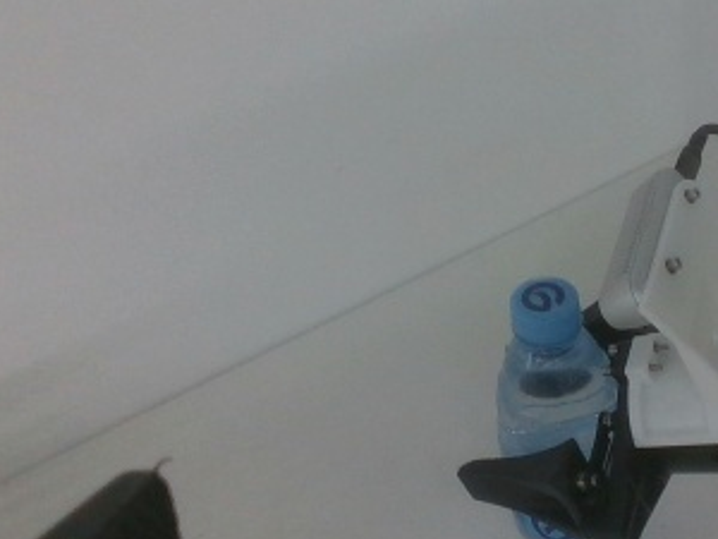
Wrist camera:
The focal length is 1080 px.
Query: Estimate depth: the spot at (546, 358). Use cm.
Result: 46.7 cm.
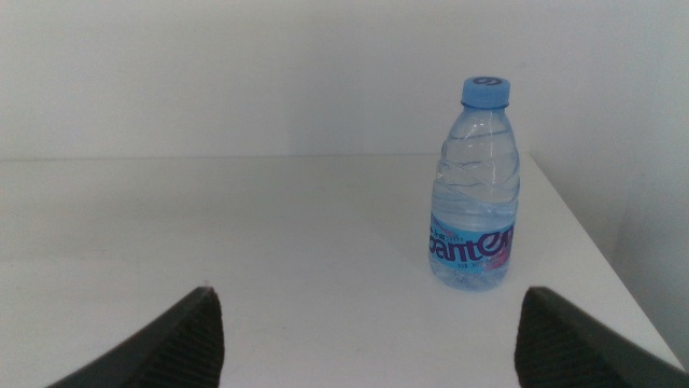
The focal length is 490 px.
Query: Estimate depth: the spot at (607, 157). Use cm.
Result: 63.6 cm.
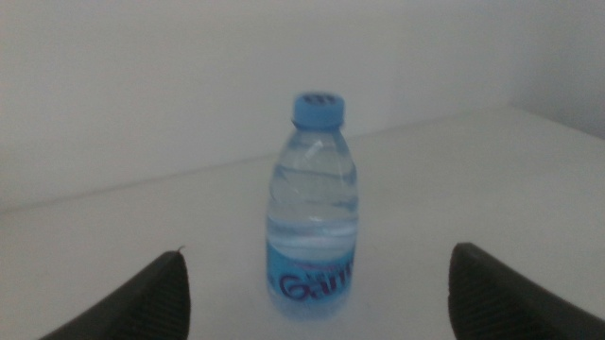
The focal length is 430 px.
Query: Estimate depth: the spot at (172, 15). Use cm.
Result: 41.6 cm.
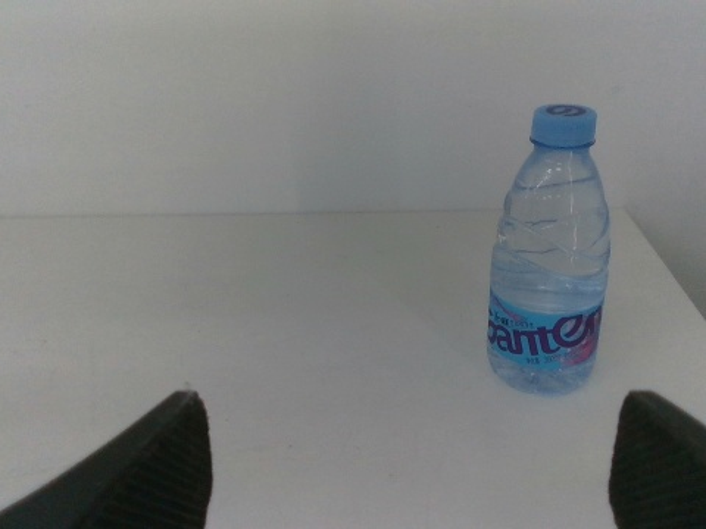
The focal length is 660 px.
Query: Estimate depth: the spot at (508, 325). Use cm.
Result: 38.3 cm.
